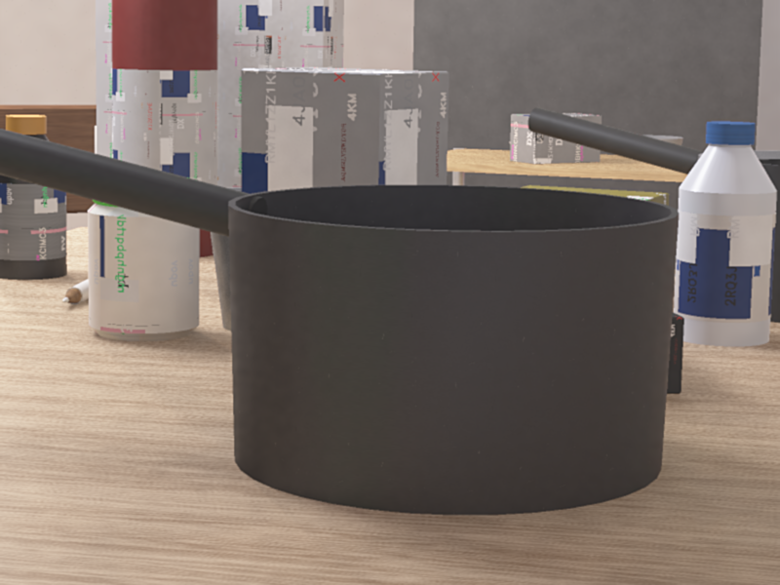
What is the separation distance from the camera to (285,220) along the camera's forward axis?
69.9cm

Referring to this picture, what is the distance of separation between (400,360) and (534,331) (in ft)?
0.179

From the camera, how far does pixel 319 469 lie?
0.705m

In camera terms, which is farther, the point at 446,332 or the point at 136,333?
the point at 136,333

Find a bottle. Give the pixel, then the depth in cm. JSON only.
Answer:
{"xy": [31, 219], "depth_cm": 129.0}

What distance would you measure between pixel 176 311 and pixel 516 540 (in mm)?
444

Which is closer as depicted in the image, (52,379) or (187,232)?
(52,379)

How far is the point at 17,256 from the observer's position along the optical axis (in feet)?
4.242

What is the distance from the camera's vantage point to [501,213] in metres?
0.862

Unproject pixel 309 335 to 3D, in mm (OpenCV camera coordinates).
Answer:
(-33, 18, 698)

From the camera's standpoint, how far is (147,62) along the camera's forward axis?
1398 mm

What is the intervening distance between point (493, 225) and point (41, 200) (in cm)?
53.1

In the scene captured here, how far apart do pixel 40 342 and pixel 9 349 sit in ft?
0.090

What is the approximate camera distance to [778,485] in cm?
74.6

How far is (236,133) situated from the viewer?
150.0cm

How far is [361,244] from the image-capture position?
679 millimetres

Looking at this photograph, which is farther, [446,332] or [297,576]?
[446,332]

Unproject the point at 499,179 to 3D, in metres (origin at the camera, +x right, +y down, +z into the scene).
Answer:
(0.222, -0.228, 3.487)
